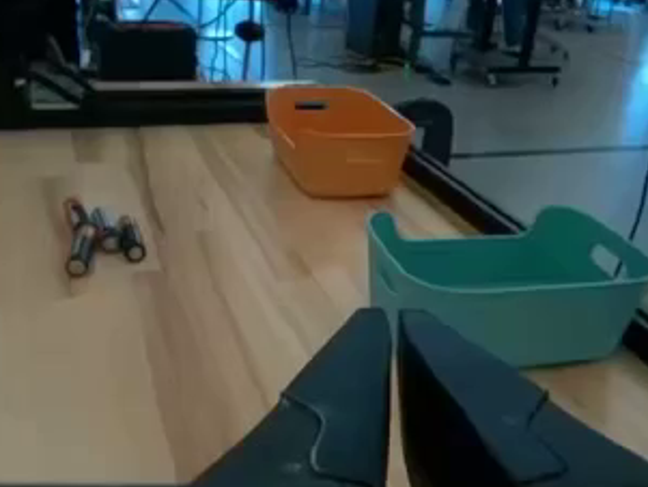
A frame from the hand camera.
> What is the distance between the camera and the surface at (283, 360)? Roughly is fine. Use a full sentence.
The depth at the surface at (283, 360) is 381 millimeters.
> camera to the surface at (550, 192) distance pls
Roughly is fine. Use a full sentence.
From where the picture was taken, the surface at (550, 192) is about 3021 millimeters away.
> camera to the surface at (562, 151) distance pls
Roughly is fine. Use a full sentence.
The surface at (562, 151) has a depth from the camera of 3527 millimeters.
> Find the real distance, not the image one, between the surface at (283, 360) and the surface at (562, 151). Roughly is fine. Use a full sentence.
The Euclidean distance from the surface at (283, 360) to the surface at (562, 151) measures 3417 millimeters.
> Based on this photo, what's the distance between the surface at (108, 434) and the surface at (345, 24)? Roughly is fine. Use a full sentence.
Between the surface at (108, 434) and the surface at (345, 24), the distance is 4412 millimeters.
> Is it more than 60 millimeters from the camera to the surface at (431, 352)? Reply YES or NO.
YES.
